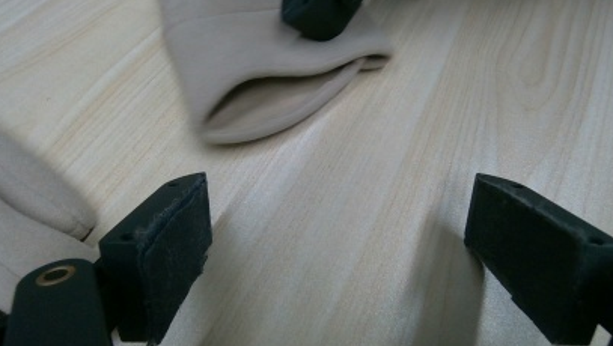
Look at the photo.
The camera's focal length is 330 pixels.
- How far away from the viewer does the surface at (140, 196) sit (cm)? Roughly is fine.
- 11 cm
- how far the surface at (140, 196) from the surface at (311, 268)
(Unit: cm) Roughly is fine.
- 6 cm
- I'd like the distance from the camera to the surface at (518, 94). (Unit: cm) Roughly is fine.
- 13 cm
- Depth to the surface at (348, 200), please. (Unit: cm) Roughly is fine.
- 11 cm
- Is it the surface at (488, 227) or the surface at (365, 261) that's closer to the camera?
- The surface at (488, 227)
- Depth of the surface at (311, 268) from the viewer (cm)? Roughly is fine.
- 10 cm
